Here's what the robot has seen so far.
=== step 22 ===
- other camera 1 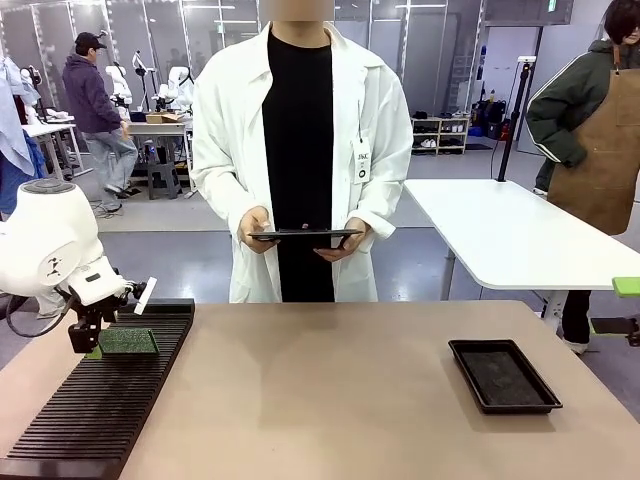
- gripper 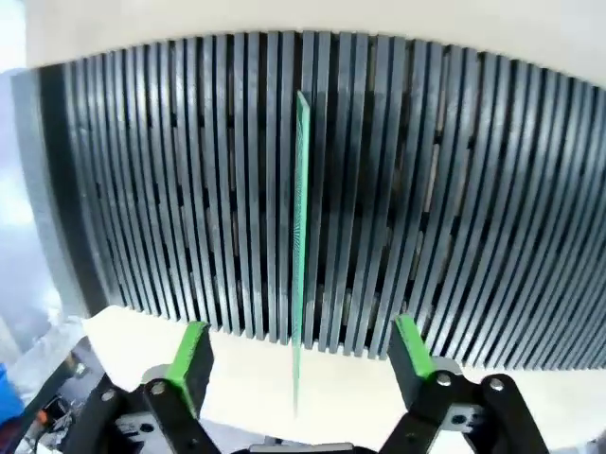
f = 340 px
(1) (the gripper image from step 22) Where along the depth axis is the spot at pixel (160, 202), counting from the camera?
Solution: roughly 0.182 metres
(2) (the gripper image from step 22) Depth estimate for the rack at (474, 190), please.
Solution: roughly 0.146 metres
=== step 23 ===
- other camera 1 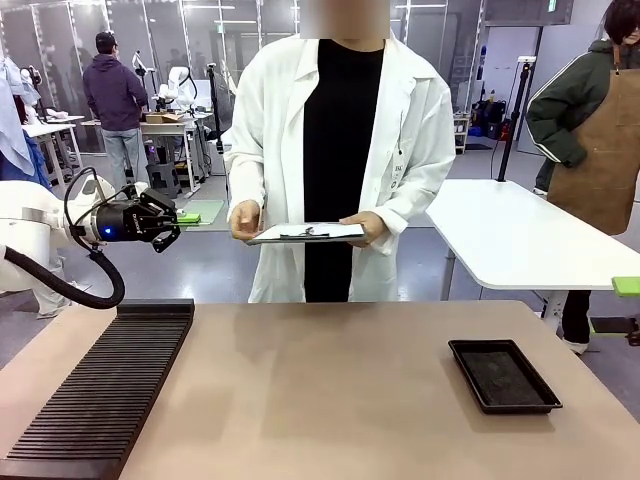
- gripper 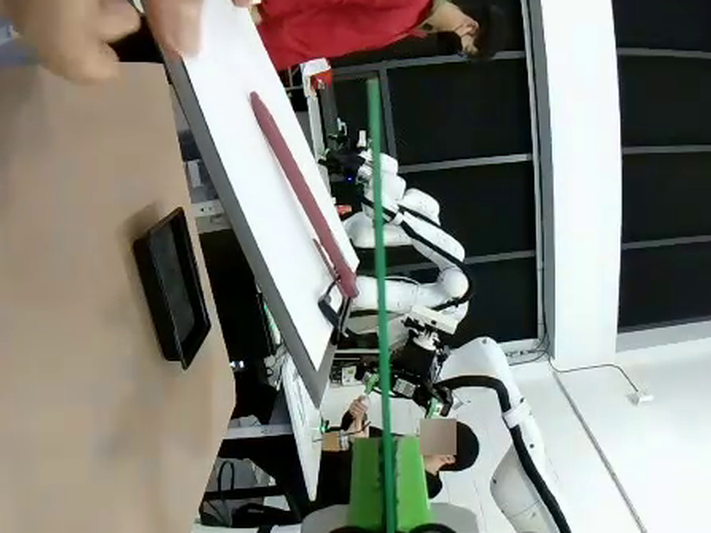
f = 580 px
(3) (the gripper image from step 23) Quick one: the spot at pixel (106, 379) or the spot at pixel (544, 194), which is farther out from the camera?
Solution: the spot at pixel (544, 194)
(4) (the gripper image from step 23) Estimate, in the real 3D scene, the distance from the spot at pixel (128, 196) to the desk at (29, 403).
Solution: roughly 0.325 metres
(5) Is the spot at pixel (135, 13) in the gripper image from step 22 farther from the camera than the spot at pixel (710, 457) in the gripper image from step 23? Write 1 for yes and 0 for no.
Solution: 0
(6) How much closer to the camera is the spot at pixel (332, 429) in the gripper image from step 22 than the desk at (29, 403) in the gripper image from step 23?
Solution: 0.137 metres
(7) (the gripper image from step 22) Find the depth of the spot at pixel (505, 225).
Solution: roughly 0.150 metres
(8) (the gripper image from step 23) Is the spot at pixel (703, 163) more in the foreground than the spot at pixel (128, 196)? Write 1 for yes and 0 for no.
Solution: 0
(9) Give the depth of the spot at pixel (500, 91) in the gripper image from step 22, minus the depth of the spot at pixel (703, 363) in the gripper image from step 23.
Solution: -4.518 metres
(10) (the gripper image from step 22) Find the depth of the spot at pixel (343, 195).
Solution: roughly 0.164 metres
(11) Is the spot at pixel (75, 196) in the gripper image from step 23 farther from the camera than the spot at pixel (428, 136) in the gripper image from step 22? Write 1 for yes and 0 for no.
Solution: 1
